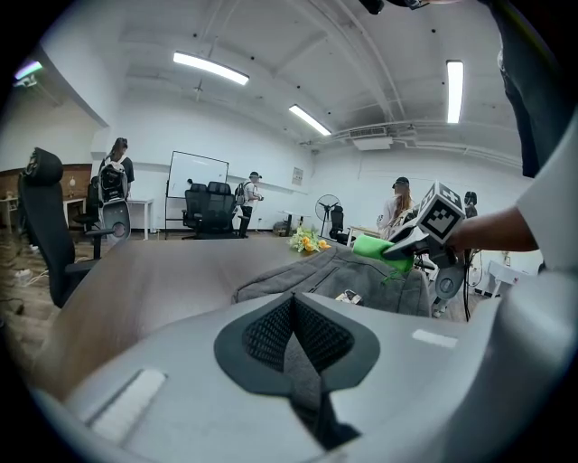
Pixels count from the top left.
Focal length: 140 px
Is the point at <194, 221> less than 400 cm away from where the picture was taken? Yes
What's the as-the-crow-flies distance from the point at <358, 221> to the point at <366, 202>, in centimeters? 55 cm
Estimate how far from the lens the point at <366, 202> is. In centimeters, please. 330 cm
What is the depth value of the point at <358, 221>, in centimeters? 346 cm
